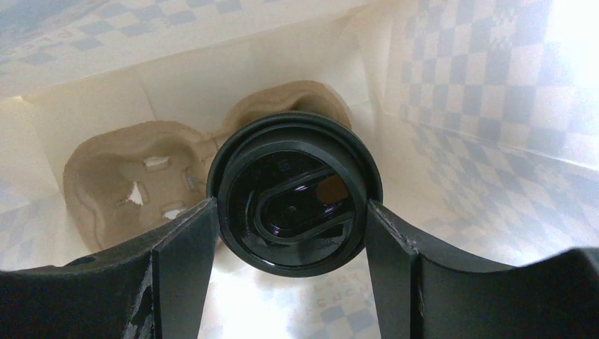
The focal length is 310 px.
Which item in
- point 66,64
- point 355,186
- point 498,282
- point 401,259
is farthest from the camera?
point 66,64

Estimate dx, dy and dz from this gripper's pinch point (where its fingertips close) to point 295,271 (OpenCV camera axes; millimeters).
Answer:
(1, 32, 0)

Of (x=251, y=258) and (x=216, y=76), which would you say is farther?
(x=216, y=76)

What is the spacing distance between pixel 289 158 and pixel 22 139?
25.7 centimetres

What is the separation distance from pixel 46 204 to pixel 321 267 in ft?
0.838

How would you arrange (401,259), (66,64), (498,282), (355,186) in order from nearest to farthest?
(498,282), (401,259), (355,186), (66,64)

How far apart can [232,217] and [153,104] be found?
17.7 cm

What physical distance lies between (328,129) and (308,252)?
0.059 meters

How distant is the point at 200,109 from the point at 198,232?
18.3 cm

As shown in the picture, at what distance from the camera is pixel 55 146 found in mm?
258

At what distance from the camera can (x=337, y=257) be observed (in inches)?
5.77

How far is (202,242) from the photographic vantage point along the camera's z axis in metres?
0.121

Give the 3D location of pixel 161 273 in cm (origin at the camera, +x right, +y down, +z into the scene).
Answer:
(-4.1, 3.0, 8.7)

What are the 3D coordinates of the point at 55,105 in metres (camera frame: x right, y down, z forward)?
(-0.210, -0.053, 0.255)

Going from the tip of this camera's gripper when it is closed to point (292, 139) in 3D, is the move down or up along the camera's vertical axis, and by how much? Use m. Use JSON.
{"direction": "up", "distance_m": 0.031}

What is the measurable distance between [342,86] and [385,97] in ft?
0.136

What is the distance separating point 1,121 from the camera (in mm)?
250

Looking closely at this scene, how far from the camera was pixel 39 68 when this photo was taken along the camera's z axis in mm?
249

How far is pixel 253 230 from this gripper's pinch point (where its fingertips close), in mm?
22

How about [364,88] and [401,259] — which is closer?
[401,259]

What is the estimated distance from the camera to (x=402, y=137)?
28.6 centimetres

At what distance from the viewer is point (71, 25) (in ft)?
0.821

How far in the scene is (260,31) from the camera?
0.906ft

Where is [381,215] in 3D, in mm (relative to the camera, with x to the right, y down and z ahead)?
(29, 18, 118)

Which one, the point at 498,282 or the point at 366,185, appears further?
the point at 366,185

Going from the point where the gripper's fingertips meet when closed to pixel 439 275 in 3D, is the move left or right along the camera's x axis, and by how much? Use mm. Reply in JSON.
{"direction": "right", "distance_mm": 35}

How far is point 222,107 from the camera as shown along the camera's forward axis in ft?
0.908
